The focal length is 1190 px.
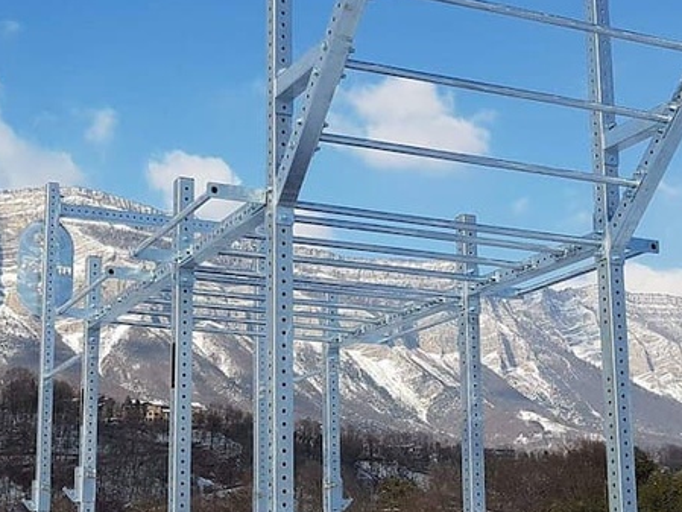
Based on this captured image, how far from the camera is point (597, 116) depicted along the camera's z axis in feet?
29.1

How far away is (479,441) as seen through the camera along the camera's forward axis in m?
9.53

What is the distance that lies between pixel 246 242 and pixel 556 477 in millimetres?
62789

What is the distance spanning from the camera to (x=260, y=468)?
9.19 metres

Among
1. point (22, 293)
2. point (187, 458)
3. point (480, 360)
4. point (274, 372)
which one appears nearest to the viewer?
point (274, 372)

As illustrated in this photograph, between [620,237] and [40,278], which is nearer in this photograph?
[620,237]

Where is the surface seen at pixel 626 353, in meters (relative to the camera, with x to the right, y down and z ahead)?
(1.94, 0.68, 8.40)

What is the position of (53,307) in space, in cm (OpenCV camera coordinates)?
(-277, 49, 1133)

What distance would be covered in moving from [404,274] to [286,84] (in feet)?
7.46

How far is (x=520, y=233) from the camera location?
8571 mm

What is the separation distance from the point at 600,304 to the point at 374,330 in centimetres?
308

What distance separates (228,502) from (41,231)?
66.9m

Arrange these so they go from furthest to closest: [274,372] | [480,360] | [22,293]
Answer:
[22,293] → [480,360] → [274,372]

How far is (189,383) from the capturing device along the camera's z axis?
27.5ft

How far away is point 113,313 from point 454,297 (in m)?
2.99

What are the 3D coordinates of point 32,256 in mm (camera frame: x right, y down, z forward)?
(-3072, -8, 11715)

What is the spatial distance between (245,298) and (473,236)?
9.50 ft

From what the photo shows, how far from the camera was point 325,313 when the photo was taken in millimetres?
11286

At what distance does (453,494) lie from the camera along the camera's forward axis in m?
70.6

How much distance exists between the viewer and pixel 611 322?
27.4 ft

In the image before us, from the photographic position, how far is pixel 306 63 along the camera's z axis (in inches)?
276

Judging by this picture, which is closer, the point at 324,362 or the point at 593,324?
the point at 593,324
